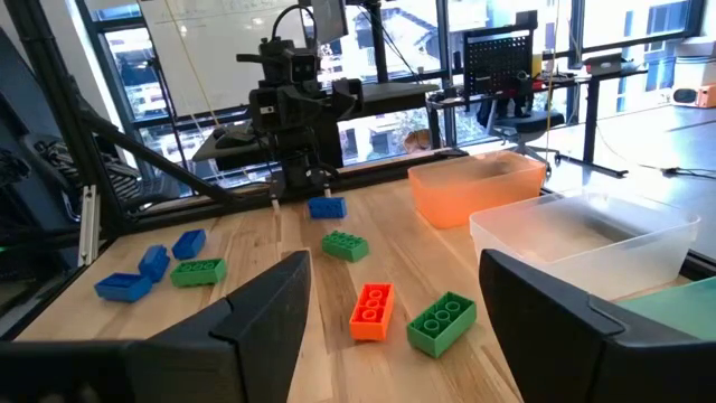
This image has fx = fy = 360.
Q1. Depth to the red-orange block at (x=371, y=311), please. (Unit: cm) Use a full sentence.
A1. The red-orange block at (x=371, y=311) appears at a camera distance of 35.2 centimeters.

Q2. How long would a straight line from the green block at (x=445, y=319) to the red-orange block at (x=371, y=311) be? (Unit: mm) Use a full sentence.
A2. The direct distance between the green block at (x=445, y=319) and the red-orange block at (x=371, y=311) works out to 71 millimeters.

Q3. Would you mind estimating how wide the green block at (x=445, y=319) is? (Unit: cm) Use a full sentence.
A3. The physical width of the green block at (x=445, y=319) comes out to 3.6 centimeters.

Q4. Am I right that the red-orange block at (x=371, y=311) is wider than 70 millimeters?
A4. No

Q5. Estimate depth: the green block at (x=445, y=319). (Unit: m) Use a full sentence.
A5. The z-distance from the camera to the green block at (x=445, y=319) is 0.326 meters.

